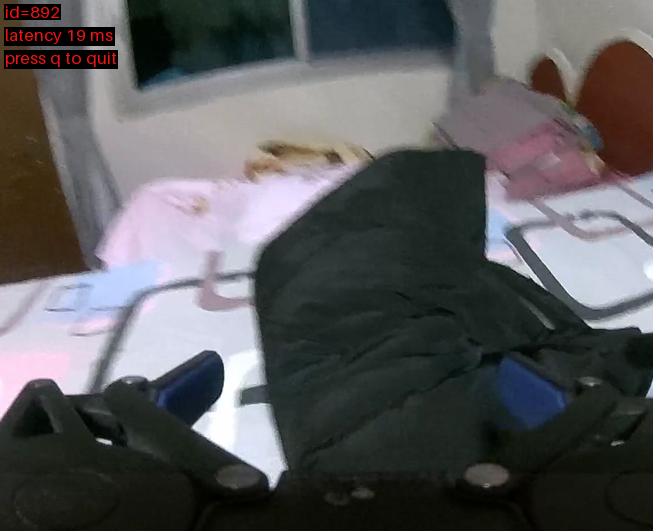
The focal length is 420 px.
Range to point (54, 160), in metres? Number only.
1.60
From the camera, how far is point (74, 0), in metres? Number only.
1.25
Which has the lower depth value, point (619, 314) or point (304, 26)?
point (619, 314)
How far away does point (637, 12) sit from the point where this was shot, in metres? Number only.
1.02
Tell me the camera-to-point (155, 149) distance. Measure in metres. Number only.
1.76
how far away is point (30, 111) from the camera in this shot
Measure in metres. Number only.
1.47
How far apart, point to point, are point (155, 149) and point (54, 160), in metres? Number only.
0.50
